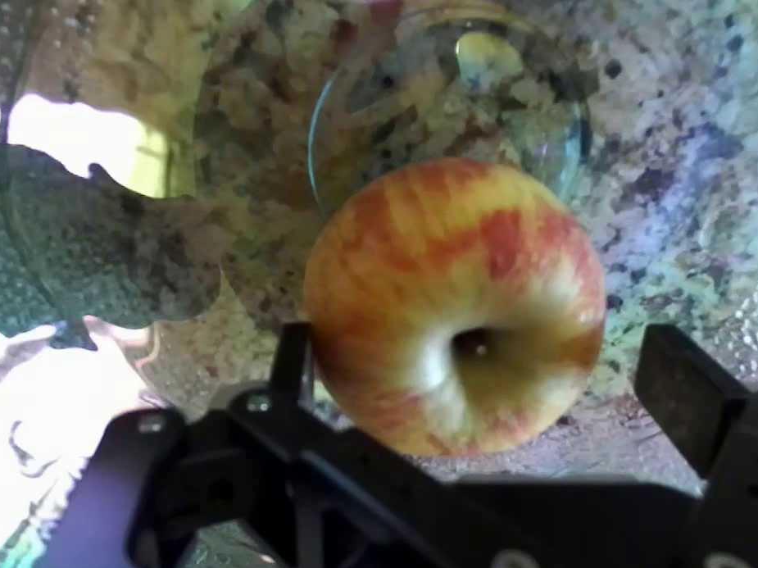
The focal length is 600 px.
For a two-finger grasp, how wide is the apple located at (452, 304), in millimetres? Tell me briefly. The true width of the apple located at (452, 304) is 73 mm.
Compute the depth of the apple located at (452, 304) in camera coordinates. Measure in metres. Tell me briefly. The apple located at (452, 304) is at a depth of 0.136 m.
